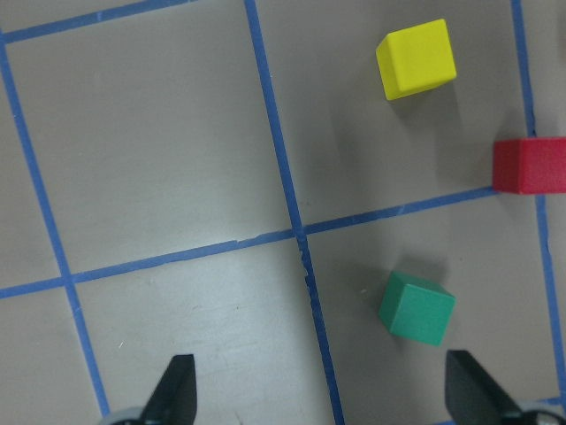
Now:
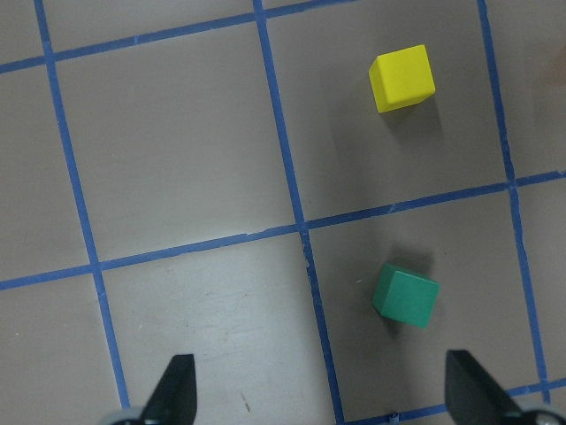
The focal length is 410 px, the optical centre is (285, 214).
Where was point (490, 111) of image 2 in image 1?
[516, 96]
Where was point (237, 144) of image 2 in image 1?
[223, 139]
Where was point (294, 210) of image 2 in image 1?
[290, 213]
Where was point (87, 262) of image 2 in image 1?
[58, 275]
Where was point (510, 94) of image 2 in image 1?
[541, 75]
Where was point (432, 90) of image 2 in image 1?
[453, 75]
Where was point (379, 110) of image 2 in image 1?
[388, 97]
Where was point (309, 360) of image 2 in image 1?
[309, 377]
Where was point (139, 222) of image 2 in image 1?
[114, 230]
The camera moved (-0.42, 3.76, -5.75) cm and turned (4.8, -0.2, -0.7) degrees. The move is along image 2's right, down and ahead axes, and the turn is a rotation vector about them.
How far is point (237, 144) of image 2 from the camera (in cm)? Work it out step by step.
In image 1: (223, 139)
Lens distortion: small
Corrected for the turn = (223, 139) rotated by (-4.8, 0.2, 0.7) degrees = (226, 173)
Parallax in y = 173 - 144 = 29 px
Pixels from centre = 173 - 214 = -41 px
Depth = (focal length * move down - pixels from centre * move ahead) / parallax = (410 * 3.76 - (-41) * (-5.75)) / 29 = (1541.6 - 235.75) / 29 = 1305.85 / 29 = 45.0 cm
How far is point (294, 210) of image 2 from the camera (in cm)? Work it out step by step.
In image 1: (290, 213)
Lens distortion: small
Corrected for the turn = (290, 213) rotated by (-4.8, 0.2, 0.7) degrees = (291, 247)
Parallax in y = 247 - 210 = 37 px
Pixels from centre = 247 - 214 = 33 px
Depth = (focal length * move down - pixels from centre * move ahead) / parallax = (410 * 3.76 - 33 * (-5.75)) / 37 = (1541.6 - (-189.75)) / 37 = 1731.35 / 37 = 46.8 cm
